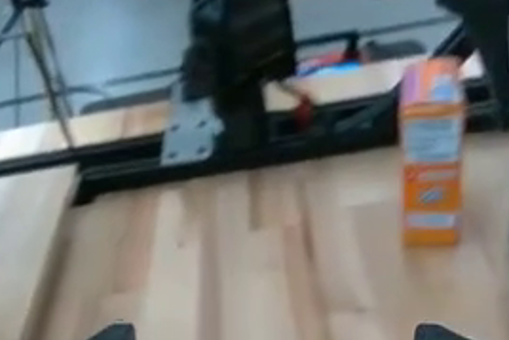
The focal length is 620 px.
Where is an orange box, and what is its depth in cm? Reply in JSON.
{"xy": [430, 152], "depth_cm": 43.2}
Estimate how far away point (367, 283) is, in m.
0.47
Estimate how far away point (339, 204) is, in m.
0.55
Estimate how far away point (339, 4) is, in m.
2.93
